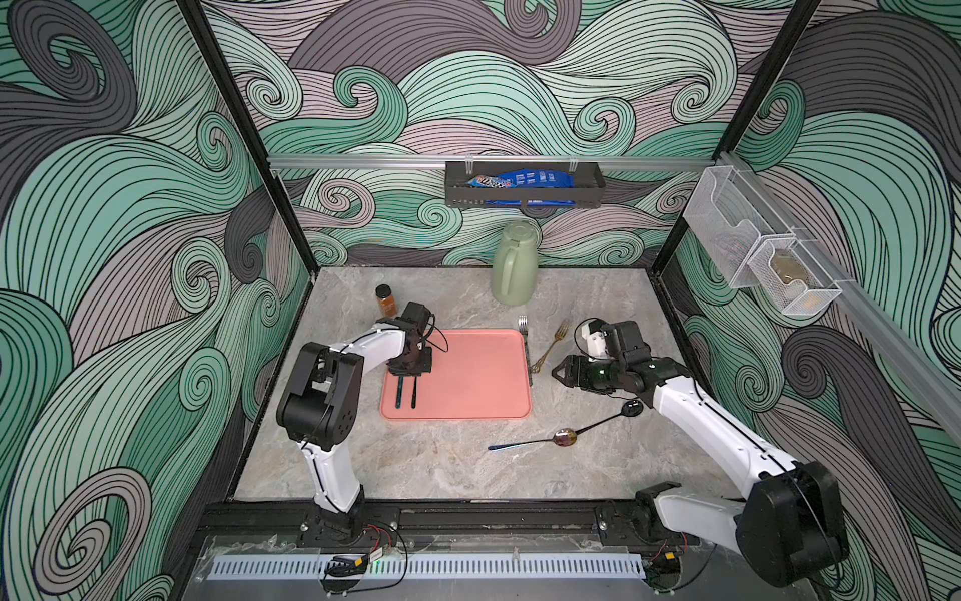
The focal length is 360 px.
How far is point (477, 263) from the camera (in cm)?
126.8
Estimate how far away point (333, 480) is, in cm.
57.3
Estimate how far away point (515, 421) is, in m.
0.897
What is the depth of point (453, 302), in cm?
114.4
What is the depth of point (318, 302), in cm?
114.2
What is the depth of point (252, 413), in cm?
93.7
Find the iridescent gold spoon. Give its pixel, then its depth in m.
(564, 437), 0.849 m
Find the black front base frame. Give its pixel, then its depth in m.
(382, 519), 0.752 m
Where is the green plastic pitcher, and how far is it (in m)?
(514, 279), 1.028 m
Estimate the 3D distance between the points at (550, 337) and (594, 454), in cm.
33.4
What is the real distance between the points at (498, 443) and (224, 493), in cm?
63.8
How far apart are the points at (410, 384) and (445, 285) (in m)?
0.369
